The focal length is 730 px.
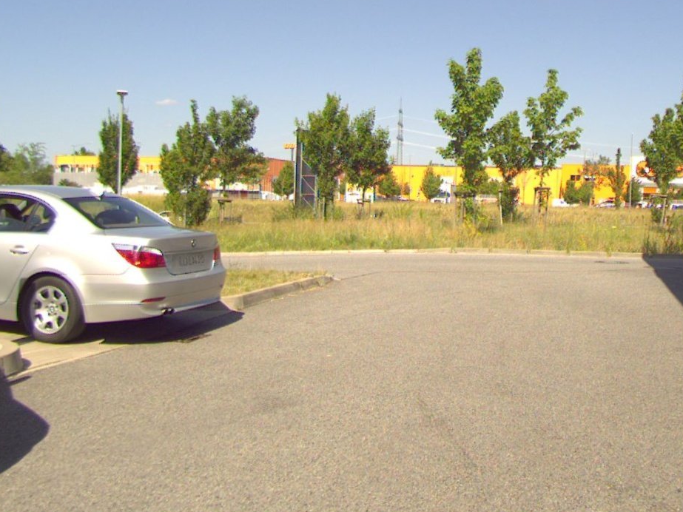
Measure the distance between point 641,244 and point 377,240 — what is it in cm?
781

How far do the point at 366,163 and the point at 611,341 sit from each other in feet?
93.6

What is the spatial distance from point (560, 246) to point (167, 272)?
15019 mm

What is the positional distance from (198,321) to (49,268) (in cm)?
194

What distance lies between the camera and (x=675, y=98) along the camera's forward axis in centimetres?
2451

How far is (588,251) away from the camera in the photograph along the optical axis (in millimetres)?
19619

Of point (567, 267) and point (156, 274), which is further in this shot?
point (567, 267)

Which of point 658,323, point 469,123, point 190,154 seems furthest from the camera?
point 190,154

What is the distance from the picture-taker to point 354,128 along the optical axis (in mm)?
35054

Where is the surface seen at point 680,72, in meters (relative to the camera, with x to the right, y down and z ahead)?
(11.92, -6.16, 24.40)

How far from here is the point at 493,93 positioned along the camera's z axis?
81.9 ft

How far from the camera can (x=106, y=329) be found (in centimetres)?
794

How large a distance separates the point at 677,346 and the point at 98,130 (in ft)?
103

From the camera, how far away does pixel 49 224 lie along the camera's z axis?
7.26 meters

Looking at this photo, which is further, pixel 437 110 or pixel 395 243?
pixel 437 110

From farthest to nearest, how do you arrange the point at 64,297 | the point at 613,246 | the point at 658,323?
the point at 613,246, the point at 658,323, the point at 64,297

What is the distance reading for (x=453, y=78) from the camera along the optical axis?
25.3m

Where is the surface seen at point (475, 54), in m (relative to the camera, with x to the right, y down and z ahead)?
(4.75, -6.88, 25.18)

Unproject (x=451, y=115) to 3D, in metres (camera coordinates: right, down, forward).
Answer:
(3.87, -4.70, 24.94)

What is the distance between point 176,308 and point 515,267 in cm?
955

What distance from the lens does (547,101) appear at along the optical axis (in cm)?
2764

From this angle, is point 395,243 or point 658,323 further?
point 395,243

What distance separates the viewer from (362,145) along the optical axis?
3466 cm
